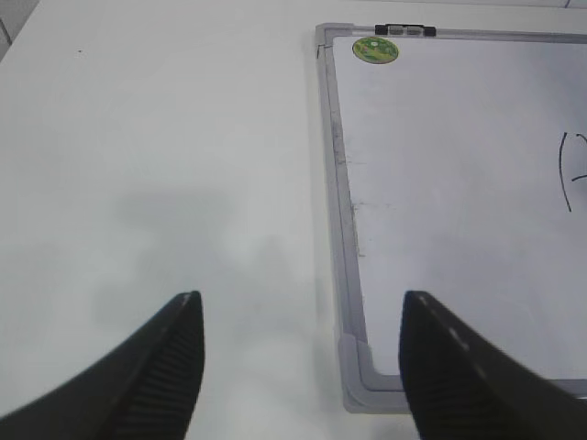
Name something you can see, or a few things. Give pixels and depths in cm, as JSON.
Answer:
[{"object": "counter", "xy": [138, 137], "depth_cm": 43.9}]

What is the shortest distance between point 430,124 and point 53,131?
37.4 centimetres

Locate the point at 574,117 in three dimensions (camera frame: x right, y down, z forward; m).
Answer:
(0.299, -0.093, 0.484)

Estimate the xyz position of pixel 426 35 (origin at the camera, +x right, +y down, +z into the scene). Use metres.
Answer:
(0.168, -0.214, 0.573)

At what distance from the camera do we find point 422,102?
48.9 centimetres

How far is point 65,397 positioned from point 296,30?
0.562 m

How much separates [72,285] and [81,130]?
17.4 cm

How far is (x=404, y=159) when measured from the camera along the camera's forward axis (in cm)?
43.3

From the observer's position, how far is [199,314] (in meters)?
0.115

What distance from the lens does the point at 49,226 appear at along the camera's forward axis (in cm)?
36.9

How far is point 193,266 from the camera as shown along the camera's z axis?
35.2 centimetres

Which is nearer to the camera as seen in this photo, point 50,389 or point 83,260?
point 50,389

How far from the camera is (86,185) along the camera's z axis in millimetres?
399

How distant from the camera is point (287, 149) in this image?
1.442 feet

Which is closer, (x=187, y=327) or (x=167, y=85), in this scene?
(x=187, y=327)

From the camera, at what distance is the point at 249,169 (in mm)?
421

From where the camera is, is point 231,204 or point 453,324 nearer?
point 453,324

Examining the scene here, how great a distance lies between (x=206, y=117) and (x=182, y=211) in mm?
122
